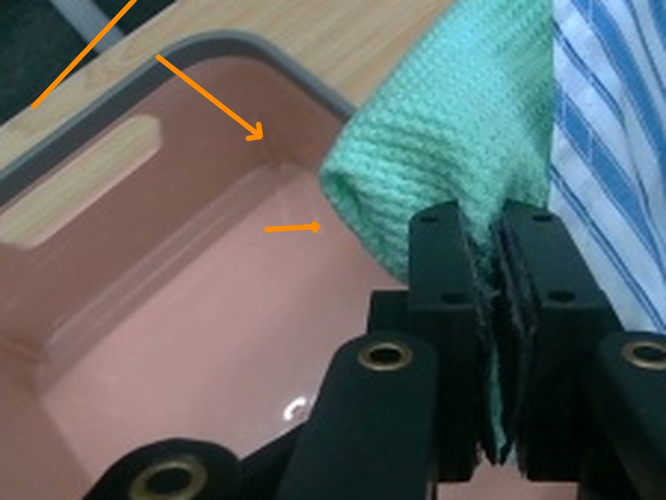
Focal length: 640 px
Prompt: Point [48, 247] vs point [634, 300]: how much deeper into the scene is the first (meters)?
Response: 0.218 metres

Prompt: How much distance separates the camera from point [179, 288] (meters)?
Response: 0.337 metres

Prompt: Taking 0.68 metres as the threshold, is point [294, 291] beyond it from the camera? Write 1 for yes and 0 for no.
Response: 0

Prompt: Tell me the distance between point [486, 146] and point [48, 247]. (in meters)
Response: 0.266 metres

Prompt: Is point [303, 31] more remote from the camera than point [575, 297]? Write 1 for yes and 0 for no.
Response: 1

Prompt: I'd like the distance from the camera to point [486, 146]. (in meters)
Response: 0.093 metres

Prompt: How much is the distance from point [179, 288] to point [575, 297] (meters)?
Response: 0.285 metres

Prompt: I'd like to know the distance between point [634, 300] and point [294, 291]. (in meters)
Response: 0.234 metres

